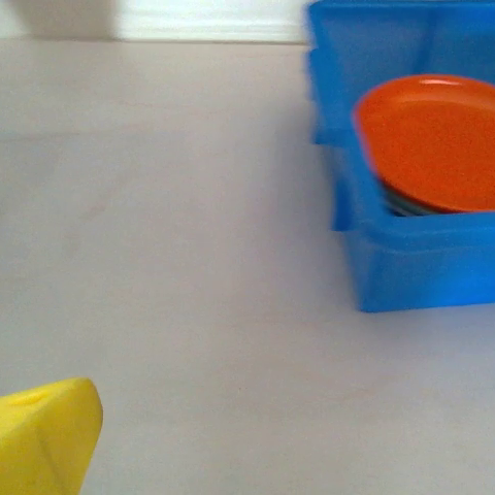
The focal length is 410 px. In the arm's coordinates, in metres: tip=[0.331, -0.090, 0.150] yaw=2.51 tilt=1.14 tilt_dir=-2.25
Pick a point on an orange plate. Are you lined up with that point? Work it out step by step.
Orange plate: pixel (454, 141)
Going straight down, the gripper lands at: (279, 493)
Error right in the image ≈ 0.125 m
Error up in the image ≈ 0.222 m
Image right, in the arm's axes = (cos(yaw), sin(yaw)) = (cos(2.51), sin(2.51)) = (-0.807, 0.590)
Image up, in the arm's axes = (-sin(yaw), cos(yaw)) = (-0.590, -0.807)
Move = error right · image right + error up · image up = 0.125 · (-0.807, 0.590) + 0.222 · (-0.590, -0.807) = (-0.232, -0.105) m
New position = tip + move = (0.331, -0.090) + (-0.232, -0.105) = (0.099, -0.195) m
Length of the move = √((-0.232)² + (-0.105)²) = 0.255 m
Lined up (within 0.02 m)? 0.255 ≥ 0.02, so no
